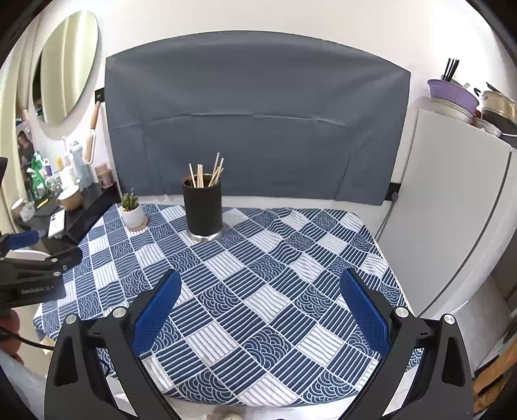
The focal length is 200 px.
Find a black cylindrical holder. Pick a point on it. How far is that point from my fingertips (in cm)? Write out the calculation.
Where the fingertips would meet: pixel (259, 270), depth ≈ 12.9 cm
Black cylindrical holder: pixel (203, 208), depth ≈ 49.9 cm
Ahead = object depth − fingertip depth = 49.9 − 12.9 = 37.0 cm
Right of the fingertips ≈ -14.1 cm
Down from the fingertips ≈ -5.3 cm
Total distance = √(ahead² + right² + down²) = √(37.0² + (-14.1)² + (-5.3)²) = 39.9 cm
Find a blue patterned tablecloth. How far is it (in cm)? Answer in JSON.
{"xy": [258, 275], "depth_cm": 46.0}
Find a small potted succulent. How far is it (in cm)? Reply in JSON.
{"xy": [131, 210], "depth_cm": 53.2}
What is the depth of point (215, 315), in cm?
36.1
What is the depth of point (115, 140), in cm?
60.1
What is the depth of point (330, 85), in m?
0.518
